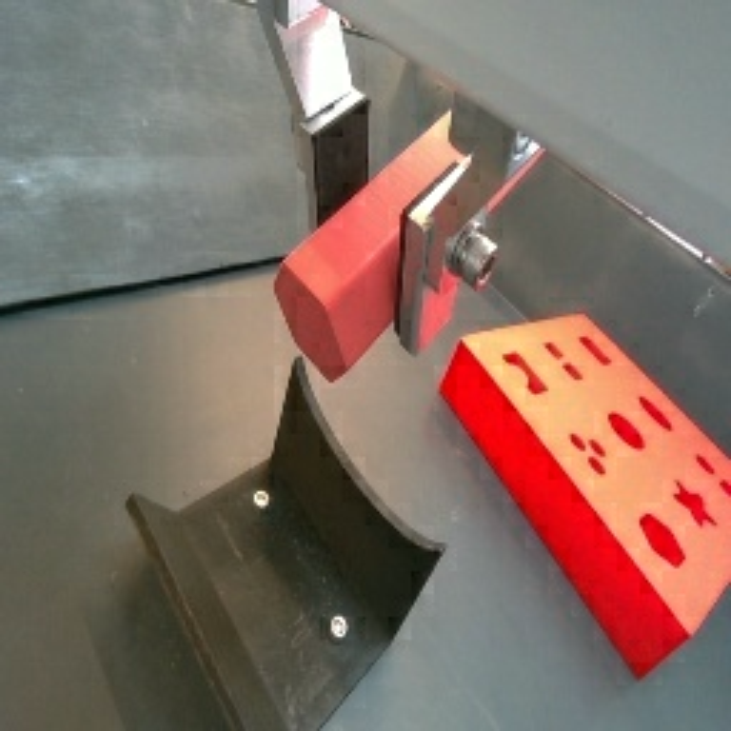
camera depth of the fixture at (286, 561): 26.6 centimeters
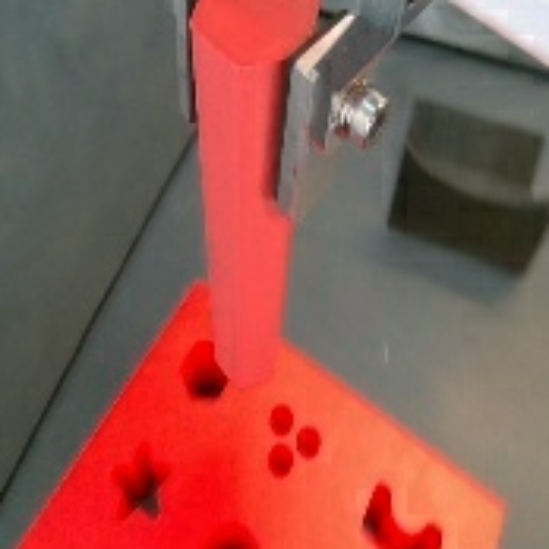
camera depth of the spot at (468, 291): 44.3 centimeters
